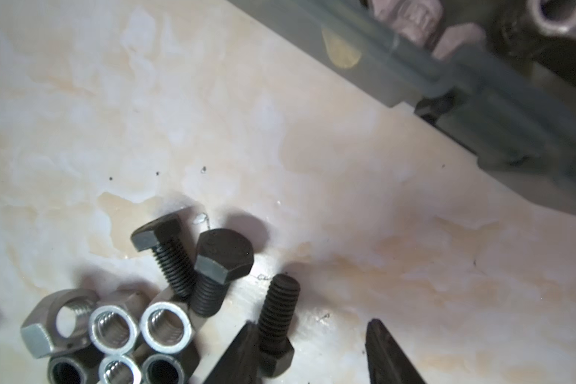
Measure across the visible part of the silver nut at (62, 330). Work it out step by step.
Actual span ≈ 2.5 cm
Opposite edges: (54, 293), (67, 352)
Span in the image = √((67 − 54)² + (352 − 293)²) = 60 px
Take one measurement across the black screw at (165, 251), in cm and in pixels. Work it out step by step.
Actual span ≈ 3.5 cm
Opposite edges: (151, 222), (188, 296)
Span in the image = √((188 − 151)² + (296 − 222)²) = 83 px
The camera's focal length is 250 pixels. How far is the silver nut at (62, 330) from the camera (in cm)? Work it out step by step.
Depth = focal length × actual span / span in the image = 250 × 2.5 / 60 = 10.4 cm
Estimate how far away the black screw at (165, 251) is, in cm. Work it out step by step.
Depth = focal length × actual span / span in the image = 250 × 3.5 / 83 = 10.5 cm
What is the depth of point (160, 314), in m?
0.11
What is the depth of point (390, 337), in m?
0.08
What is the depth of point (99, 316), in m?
0.11
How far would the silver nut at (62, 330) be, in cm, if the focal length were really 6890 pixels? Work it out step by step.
Depth = focal length × actual span / span in the image = 6890 × 2.5 / 60 = 287.1 cm
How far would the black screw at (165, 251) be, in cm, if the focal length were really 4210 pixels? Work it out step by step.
Depth = focal length × actual span / span in the image = 4210 × 3.5 / 83 = 177.5 cm
